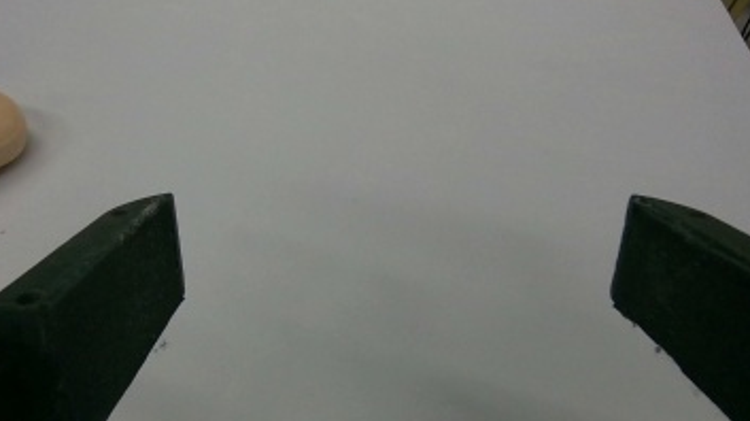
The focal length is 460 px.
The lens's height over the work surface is 0.129 m.
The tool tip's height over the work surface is 0.046 m.
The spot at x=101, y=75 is 0.000 m above the work surface.
